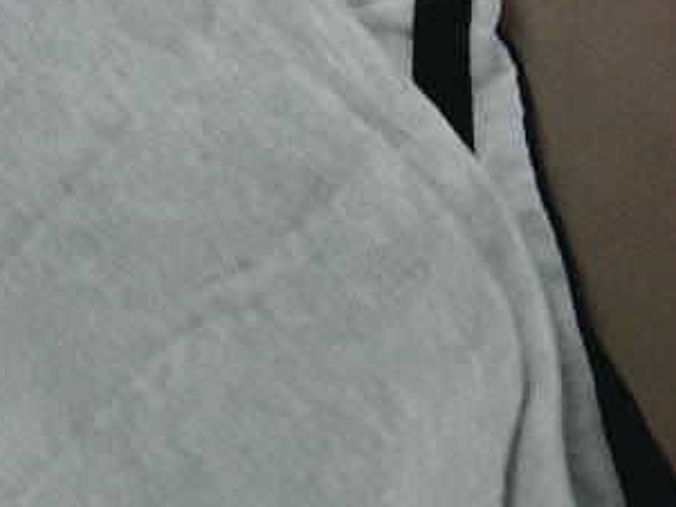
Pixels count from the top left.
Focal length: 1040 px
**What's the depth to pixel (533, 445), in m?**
It's about 0.187 metres away.

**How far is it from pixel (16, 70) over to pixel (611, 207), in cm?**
Around 12.6 centimetres.

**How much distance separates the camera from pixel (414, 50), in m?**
Somewhere near 0.200 metres.

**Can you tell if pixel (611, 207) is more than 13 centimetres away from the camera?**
yes

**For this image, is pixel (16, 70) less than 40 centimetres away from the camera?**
yes

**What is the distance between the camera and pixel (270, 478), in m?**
Looks like 0.200 metres.

